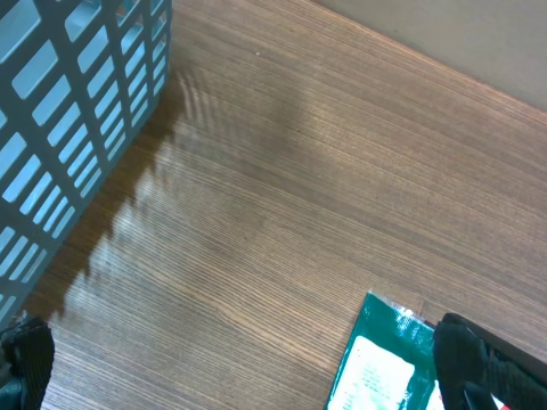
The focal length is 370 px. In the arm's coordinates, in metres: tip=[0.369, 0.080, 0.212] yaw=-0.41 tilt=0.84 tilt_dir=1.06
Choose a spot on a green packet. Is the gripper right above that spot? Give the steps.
Green packet: pixel (385, 376)
Going straight down, the gripper lands at: (214, 346)
Offset right in the image ≈ 0.141 m
Offset up in the image ≈ -0.023 m
Image right, in the arm's axes = (cos(yaw), sin(yaw)) = (cos(-0.41), sin(-0.41)) = (0.917, -0.399)
Image up, in the arm's axes = (-sin(yaw), cos(yaw)) = (0.399, 0.917)
Move = offset right × image right + offset up × image up = 0.141 × (0.917, -0.399) + (-0.023) × (0.399, 0.917) = (0.120, -0.077) m
Target = tip + move = (0.369, 0.080) + (0.120, -0.077) = (0.489, 0.003) m
Distance to move = √(0.120² + (-0.077)²) = 0.143 m
Lined up (within 0.02 m)? 0.143 ≥ 0.02, so no
